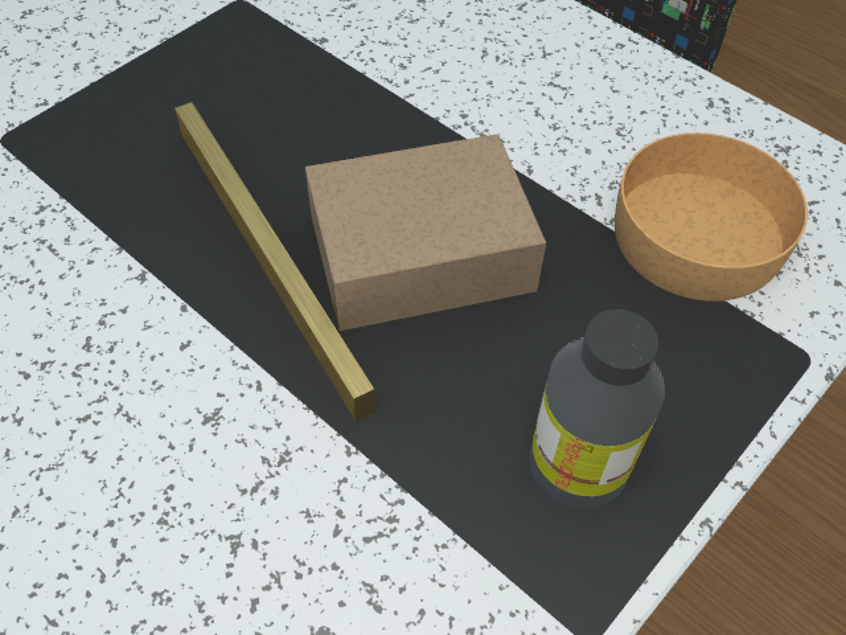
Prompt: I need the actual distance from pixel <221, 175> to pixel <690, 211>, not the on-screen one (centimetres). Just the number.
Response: 29.4

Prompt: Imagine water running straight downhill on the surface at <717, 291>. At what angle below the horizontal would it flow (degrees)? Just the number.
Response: 84

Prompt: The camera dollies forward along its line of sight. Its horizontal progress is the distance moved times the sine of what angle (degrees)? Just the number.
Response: 35

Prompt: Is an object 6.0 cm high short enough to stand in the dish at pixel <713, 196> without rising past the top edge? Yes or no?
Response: No

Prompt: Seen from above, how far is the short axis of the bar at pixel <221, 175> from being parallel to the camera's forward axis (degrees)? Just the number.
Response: 60

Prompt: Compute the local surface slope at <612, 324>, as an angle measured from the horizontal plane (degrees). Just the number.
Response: 0

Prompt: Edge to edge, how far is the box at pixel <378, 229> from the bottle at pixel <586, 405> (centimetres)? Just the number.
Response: 8.5

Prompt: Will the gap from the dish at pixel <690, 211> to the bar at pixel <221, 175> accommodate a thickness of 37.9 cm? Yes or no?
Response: No

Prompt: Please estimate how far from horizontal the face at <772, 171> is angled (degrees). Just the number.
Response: 89

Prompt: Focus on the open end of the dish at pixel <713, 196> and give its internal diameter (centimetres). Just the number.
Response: 10.6

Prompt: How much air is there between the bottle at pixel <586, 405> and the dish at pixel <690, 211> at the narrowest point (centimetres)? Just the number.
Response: 10.1

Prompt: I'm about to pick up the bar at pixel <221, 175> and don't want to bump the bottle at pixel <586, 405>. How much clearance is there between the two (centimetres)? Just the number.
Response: 8.5

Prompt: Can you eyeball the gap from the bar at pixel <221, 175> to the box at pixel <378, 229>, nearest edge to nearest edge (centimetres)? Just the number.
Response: 0.7

